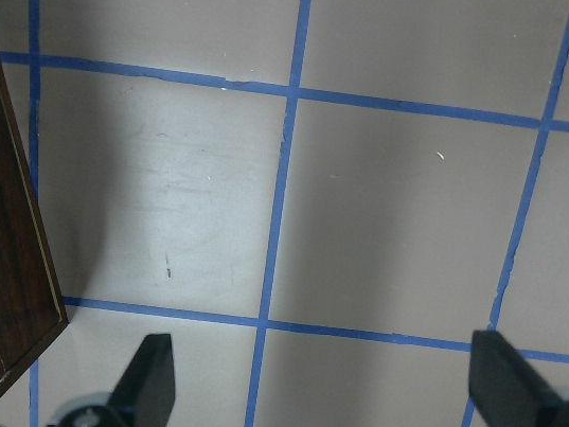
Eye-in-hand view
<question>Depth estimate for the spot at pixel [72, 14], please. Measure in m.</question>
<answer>0.442</answer>
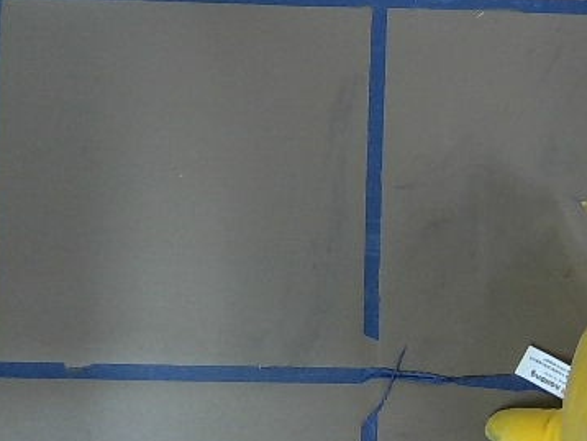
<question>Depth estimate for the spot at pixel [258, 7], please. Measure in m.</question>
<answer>0.495</answer>
